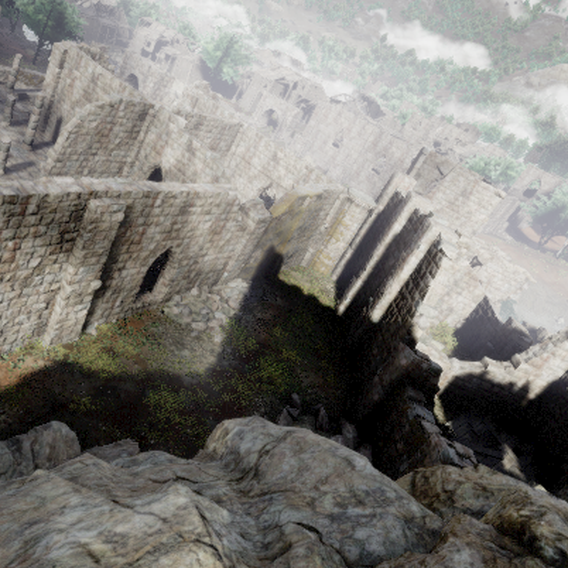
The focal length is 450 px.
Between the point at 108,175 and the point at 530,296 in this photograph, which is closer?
the point at 108,175

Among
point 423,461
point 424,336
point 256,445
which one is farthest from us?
point 424,336

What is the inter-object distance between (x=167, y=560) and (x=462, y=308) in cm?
3285

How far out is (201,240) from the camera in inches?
802

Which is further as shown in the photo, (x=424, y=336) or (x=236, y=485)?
(x=424, y=336)

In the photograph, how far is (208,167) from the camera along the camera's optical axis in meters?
24.0

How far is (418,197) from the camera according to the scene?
2567 centimetres

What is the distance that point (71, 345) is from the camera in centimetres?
1697

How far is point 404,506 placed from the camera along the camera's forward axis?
6068mm

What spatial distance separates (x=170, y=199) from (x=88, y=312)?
553cm

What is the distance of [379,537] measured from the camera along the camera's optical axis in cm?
546

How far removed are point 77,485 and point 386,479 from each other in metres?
3.86

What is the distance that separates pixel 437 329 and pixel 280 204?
15.2 meters

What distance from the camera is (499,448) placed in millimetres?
23625

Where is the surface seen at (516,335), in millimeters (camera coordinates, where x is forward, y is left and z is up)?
(28831, -13378, -2736)

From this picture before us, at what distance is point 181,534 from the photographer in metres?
4.37

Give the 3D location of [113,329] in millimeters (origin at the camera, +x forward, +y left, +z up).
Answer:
(18703, 7187, -1862)

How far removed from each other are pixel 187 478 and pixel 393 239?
22.3 m

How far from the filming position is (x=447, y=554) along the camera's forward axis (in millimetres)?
4489

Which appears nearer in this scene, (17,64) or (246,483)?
(246,483)

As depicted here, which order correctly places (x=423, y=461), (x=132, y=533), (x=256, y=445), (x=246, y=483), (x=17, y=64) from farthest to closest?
1. (x=17, y=64)
2. (x=423, y=461)
3. (x=256, y=445)
4. (x=246, y=483)
5. (x=132, y=533)

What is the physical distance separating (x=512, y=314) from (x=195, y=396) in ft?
145

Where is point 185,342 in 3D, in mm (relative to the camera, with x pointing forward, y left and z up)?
(20147, 4413, -2493)
